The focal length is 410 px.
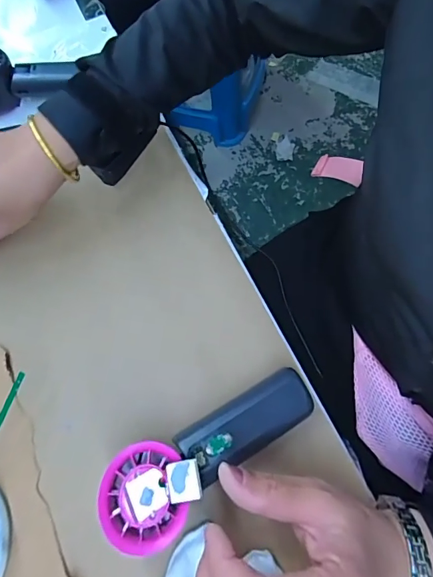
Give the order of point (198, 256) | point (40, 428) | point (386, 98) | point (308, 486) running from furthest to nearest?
point (198, 256)
point (40, 428)
point (308, 486)
point (386, 98)

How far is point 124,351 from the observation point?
1.248 ft

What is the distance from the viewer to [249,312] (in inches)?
15.34

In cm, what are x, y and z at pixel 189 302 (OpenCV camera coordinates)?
(-2.4, 0.5, 39.0)

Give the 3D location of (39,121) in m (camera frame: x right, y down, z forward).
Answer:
(-0.137, -0.130, 0.294)

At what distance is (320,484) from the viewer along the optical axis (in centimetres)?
29.0

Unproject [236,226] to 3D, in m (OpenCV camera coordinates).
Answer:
(0.059, -0.191, 1.159)

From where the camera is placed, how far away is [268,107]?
122.0 centimetres

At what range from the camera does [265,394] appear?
0.34m

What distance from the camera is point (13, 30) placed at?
0.46 m

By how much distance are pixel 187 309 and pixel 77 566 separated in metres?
0.18

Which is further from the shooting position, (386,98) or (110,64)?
(110,64)

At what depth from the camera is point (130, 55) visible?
0.29 m

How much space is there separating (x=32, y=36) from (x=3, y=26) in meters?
0.04

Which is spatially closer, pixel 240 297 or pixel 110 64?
pixel 110 64

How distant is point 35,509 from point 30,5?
1.757 ft

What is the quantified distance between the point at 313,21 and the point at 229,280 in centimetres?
23.4

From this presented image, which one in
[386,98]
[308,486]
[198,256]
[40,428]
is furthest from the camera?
[198,256]

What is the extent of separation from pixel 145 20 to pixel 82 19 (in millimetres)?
229

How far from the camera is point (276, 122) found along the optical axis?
121.1 centimetres

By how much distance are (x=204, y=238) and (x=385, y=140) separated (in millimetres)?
209

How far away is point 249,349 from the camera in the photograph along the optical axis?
0.38m
